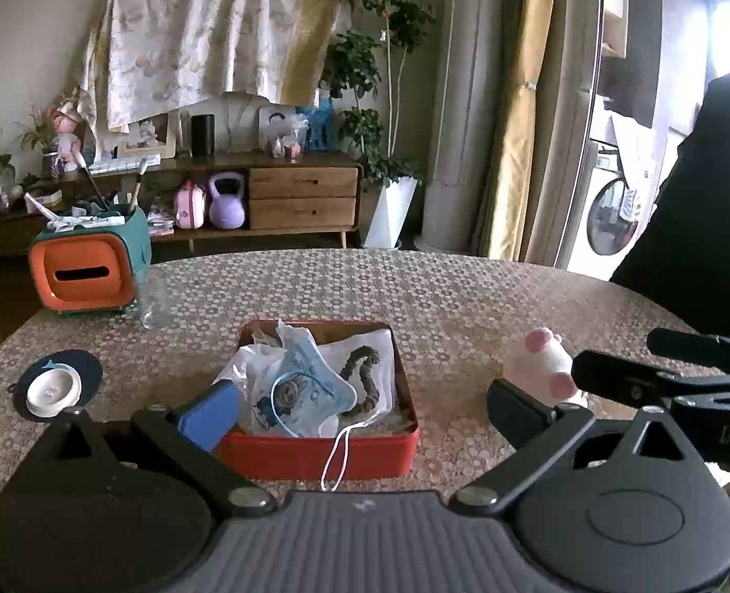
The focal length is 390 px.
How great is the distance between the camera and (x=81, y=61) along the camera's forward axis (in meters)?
1.255

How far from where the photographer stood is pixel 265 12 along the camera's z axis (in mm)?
1411

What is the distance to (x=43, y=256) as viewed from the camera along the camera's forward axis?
43.7 cm

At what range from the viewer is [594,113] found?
1.462 m

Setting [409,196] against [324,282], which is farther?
[409,196]

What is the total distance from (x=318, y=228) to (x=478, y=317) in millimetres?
1314

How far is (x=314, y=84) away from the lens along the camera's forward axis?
1.630 m

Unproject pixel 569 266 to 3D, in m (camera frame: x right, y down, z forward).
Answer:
(1.101, -0.157, 1.882)

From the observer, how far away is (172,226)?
1634mm

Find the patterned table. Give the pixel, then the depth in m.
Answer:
[472,297], 0.684 m

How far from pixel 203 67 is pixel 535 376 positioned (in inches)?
72.67

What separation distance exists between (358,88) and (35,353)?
1765 millimetres

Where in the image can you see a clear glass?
(155, 302)

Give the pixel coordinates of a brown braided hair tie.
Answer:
[368,375]

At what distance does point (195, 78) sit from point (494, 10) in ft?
4.736

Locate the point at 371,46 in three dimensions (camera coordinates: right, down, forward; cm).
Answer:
(3.0, -116.6, 154.5)

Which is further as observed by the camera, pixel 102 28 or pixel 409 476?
pixel 102 28

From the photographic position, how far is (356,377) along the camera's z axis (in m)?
0.383

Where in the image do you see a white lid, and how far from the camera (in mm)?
[56,386], 367 mm

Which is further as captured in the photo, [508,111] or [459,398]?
[508,111]

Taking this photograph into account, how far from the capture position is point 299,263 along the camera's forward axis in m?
0.744

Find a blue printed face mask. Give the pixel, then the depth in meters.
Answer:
(305,396), 0.337 meters

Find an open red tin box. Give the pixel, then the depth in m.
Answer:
[316,456], 0.316 m
